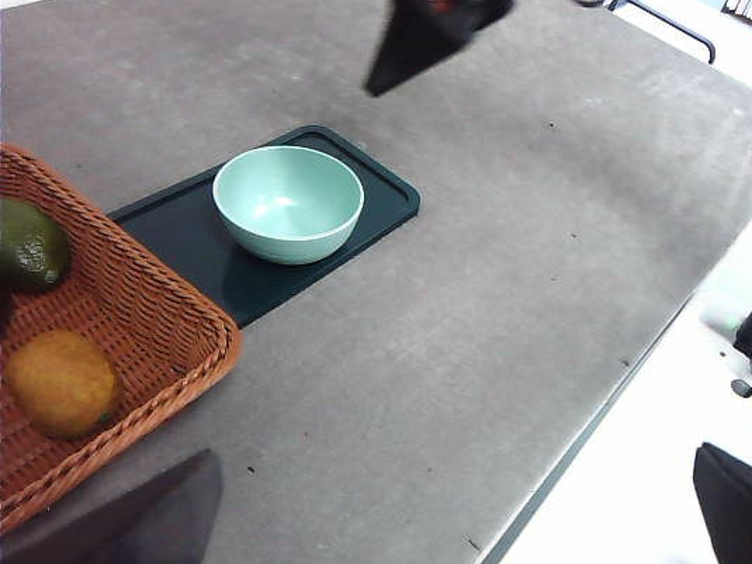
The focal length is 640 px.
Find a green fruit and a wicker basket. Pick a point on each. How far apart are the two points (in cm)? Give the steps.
Green fruit: pixel (31, 244), depth ≈ 44.9 cm
Wicker basket: pixel (156, 325), depth ≈ 45.7 cm
Offset in the image plane ≈ 10.2 cm
Depth offset = 45.7 − 44.9 = 0.8 cm
Total distance = √(offset in the image plane² + depth offset²) = √(10.2² + 0.8²) = 10.2 cm
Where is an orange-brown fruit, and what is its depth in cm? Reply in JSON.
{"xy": [61, 380], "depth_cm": 39.0}
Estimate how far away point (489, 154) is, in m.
0.732
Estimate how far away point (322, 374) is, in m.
0.495
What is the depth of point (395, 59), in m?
0.480
